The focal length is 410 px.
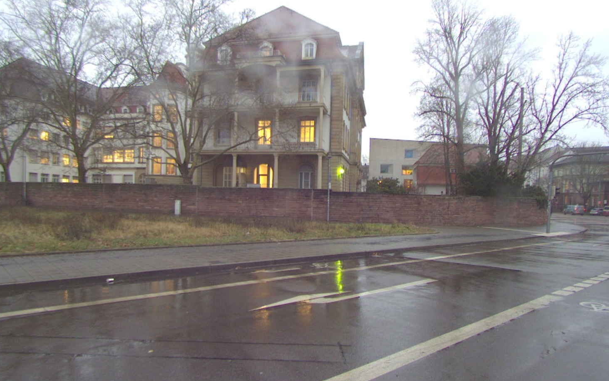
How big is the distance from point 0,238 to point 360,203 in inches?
943

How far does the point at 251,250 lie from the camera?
12282 millimetres

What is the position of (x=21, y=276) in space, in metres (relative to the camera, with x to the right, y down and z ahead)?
(-5.22, 1.52, 7.20)

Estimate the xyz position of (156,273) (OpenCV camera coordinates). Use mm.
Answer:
(-3185, 1704, 8623)

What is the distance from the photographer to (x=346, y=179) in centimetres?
5026

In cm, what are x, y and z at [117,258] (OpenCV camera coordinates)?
(-446, 156, 951)

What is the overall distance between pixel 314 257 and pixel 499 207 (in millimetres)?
27340

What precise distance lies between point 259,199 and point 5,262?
2320 centimetres

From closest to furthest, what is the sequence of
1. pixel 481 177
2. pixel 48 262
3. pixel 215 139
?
pixel 48 262, pixel 481 177, pixel 215 139

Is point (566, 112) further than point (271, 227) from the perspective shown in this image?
Yes

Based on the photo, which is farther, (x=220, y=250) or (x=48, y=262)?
(x=220, y=250)

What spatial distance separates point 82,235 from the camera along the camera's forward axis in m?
11.8

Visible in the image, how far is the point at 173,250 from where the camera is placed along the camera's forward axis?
1138cm

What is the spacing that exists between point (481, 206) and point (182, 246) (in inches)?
1093

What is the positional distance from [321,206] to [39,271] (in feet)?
78.9

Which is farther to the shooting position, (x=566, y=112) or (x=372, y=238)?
(x=566, y=112)

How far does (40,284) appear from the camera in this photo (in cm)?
704

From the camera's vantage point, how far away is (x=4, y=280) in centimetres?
682

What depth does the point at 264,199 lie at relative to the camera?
31.2m

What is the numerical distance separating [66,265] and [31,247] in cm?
246

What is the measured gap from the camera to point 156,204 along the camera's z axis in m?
33.2

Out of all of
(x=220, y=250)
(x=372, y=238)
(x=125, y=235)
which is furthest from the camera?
(x=372, y=238)

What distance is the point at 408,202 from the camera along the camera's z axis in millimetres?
31473
